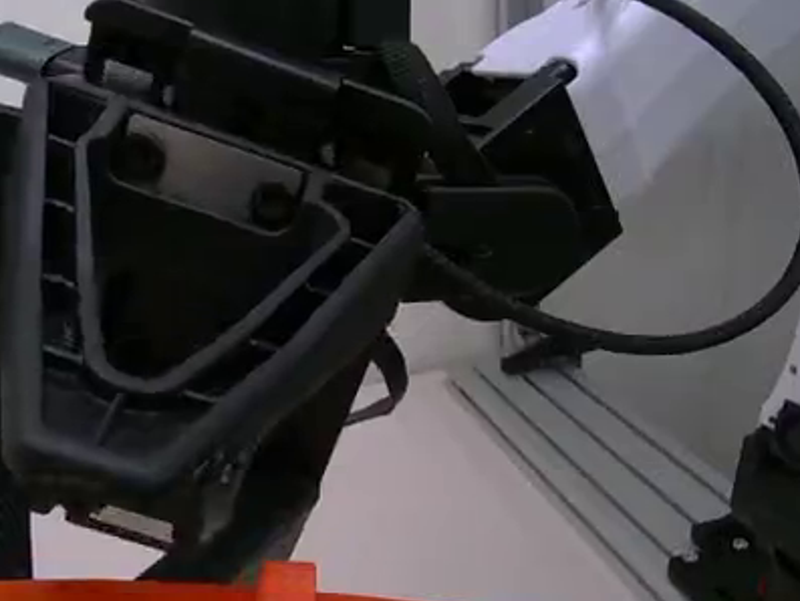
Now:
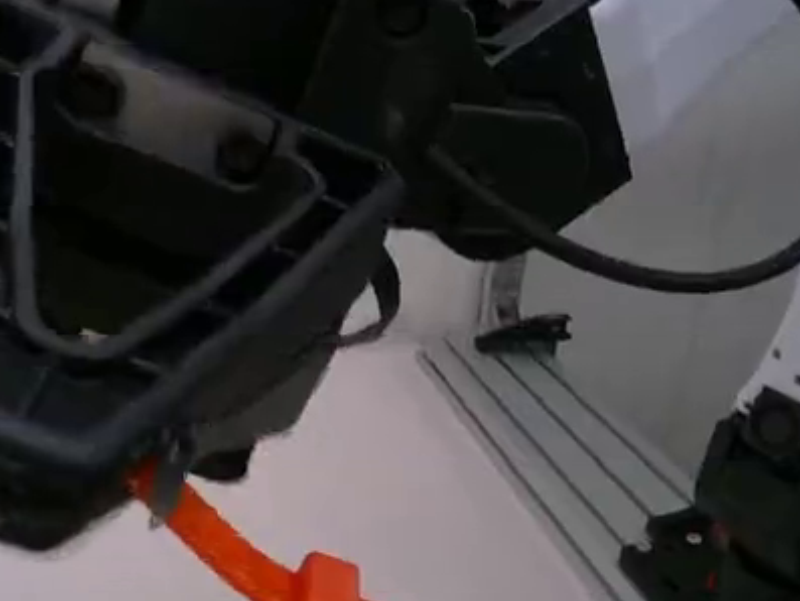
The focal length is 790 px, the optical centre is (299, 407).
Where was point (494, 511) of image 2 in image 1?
[538, 532]
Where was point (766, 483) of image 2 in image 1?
[795, 490]
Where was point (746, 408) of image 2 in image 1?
[771, 422]
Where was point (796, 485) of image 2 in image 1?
out of view
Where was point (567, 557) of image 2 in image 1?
[614, 571]
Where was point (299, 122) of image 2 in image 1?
moved
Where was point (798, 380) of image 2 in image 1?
out of view
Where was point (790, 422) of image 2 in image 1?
out of view
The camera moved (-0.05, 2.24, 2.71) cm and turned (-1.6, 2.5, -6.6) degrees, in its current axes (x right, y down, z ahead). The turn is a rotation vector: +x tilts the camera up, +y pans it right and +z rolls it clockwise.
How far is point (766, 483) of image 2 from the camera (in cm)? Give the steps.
In image 1: (795, 490)
Lens distortion: small
With the camera's turn undone = (795, 490) rotated by (1.6, -2.5, 6.6) degrees = (736, 519)
Shift in y = 519 - 483 = 36 px
Pixels from centre = 519 - 407 = 112 px
Depth = (focal length * move down - pixels from centre * move ahead) / shift = (790 * 2.24 - 112 * 2.71) / 36 = (1769.6 - 303.52) / 36 = 1466.08 / 36 = 40.7 cm
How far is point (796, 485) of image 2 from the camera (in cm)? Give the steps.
In image 1: out of view, so can't triangulate
Depth ≈ 38.5 cm
